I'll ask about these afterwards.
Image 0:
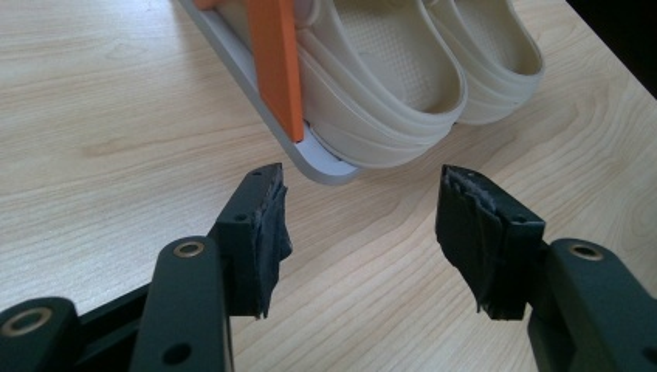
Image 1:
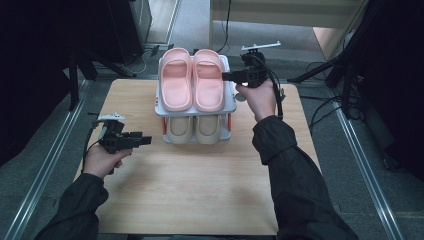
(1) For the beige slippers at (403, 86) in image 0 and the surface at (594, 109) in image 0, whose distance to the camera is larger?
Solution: It would be the surface at (594, 109) in image 0.
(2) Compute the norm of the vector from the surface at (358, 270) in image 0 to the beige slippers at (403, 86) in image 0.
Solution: It comes to 113 mm.
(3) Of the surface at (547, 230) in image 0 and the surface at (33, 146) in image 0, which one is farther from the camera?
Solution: My answer is the surface at (547, 230) in image 0.
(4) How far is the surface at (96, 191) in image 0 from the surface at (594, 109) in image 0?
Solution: The distance is about 476 mm.
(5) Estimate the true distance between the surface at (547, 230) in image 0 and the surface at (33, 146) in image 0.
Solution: About 330 mm apart.
